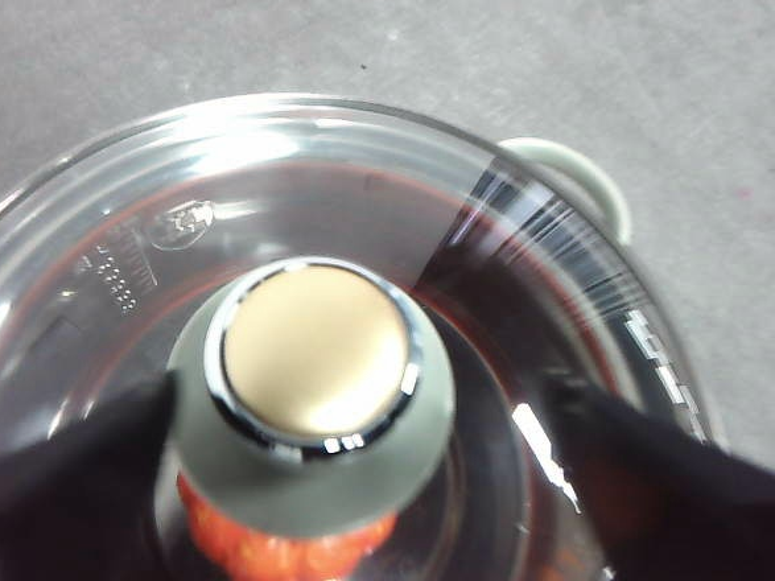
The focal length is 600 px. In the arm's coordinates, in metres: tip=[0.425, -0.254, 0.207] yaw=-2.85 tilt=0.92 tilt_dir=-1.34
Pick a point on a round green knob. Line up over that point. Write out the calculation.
Round green knob: at (312, 395)
Spot straight below the gripper: (361, 386)
Error right in the picture ≈ -0.011 m
Error up in the picture ≈ -0.003 m
Picture right, in the arm's axes = (cos(yaw), sin(yaw)) = (cos(-2.85), sin(-2.85)) = (-0.958, -0.287)
Picture up, in the arm's axes = (-sin(yaw), cos(yaw)) = (0.287, -0.958)
Move = error right × picture right + error up × picture up = -0.011 × (-0.958, -0.287) + (-0.003) × (0.287, -0.958) = (0.010, 0.006) m
New position = tip + move = (0.425, -0.254) + (0.010, 0.006) = (0.435, -0.248) m
Length of the move = √(0.010² + 0.006²) = 0.012 m
Already lined up (within 0.02 m)? 0.012 < 0.02, so yes
